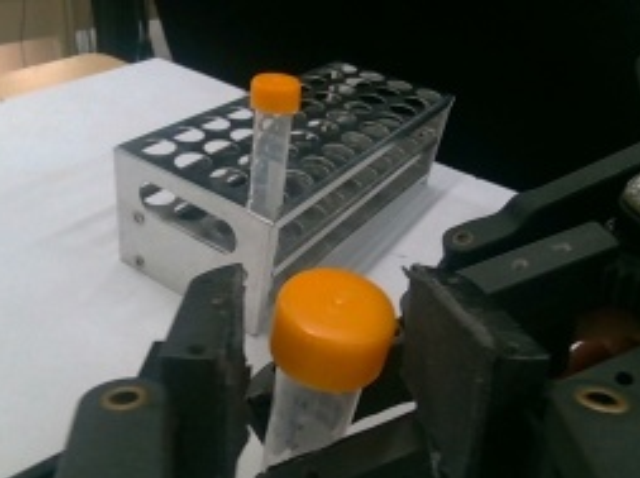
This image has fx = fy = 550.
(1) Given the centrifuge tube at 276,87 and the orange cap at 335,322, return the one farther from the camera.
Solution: centrifuge tube
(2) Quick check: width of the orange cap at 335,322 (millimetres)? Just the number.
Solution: 21
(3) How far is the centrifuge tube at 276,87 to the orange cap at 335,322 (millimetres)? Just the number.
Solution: 166
